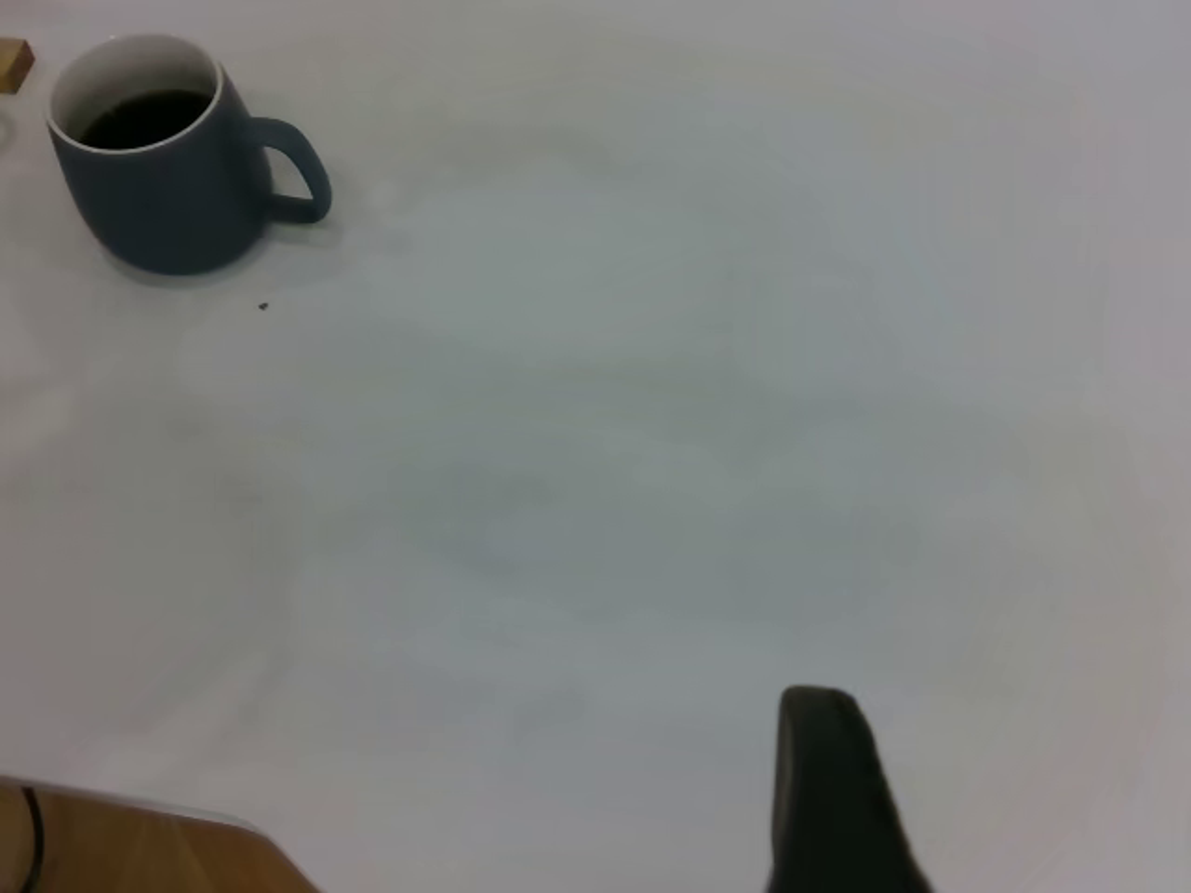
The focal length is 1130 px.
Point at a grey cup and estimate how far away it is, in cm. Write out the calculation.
Position in the image: (159, 168)
Endpoints: (72, 198), (249, 114)
Apparent span = √((249 - 72)² + (198 - 114)²) = 196 px
Physical span ≈ 9.7 cm
Depth = focal length · physical span / apparent span = 1130 · 9.7 / 196 = 55.9 cm
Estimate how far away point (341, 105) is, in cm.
65.6
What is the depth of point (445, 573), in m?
0.509
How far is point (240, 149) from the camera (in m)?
0.557
